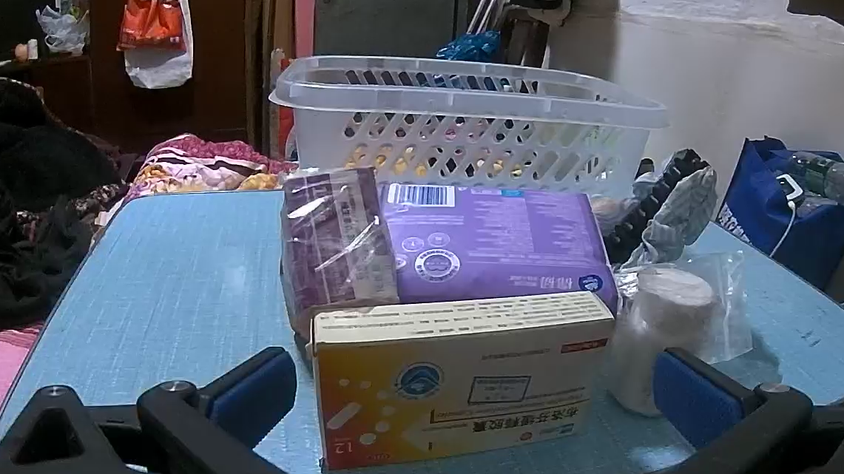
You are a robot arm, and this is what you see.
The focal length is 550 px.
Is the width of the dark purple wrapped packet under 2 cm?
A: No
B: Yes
A: No

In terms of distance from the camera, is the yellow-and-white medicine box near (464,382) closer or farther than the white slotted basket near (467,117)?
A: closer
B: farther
A: closer

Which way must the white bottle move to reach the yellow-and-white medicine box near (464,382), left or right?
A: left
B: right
A: left

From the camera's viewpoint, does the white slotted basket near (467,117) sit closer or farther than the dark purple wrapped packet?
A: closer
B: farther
B: farther

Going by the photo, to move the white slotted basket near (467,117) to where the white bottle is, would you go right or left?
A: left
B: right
B: right

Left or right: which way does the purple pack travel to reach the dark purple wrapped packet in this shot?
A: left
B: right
A: left

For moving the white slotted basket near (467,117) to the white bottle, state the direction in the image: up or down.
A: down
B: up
A: down

